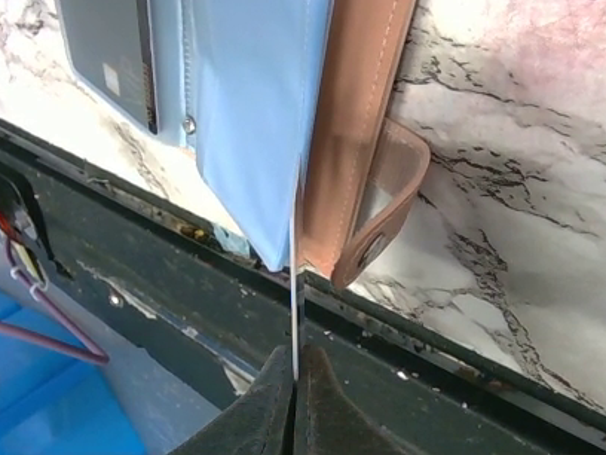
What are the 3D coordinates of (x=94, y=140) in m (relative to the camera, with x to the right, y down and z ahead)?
(-0.103, -0.042, 0.297)

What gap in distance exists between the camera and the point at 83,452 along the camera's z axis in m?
0.541

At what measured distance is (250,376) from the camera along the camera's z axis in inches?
11.80

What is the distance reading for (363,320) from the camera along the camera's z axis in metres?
0.225

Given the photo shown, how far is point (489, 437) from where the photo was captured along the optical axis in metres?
0.194

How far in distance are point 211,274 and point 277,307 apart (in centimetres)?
4.6

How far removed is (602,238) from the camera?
0.424 feet

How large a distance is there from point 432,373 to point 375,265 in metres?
0.049

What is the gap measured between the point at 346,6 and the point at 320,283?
0.118 metres

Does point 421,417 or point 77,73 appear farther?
point 77,73

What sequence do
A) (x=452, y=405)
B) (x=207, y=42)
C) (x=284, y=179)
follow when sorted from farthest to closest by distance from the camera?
(x=452, y=405) > (x=207, y=42) > (x=284, y=179)

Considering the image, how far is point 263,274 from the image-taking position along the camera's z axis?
10.72 inches

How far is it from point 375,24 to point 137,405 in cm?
45.8

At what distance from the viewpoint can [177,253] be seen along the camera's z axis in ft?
0.981

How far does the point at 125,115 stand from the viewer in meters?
0.232

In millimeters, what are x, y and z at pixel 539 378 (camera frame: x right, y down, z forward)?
(69, 44, 163)

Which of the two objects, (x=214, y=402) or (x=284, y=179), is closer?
(x=284, y=179)

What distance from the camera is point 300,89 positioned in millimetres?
138

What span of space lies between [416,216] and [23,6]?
21.7cm

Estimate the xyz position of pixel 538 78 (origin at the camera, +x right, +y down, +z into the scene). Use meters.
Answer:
(0.049, -0.031, 0.123)

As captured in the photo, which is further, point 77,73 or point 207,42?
point 77,73

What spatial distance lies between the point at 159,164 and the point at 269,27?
13.3cm

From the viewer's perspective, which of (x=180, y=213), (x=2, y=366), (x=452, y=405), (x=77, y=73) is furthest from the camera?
(x=2, y=366)
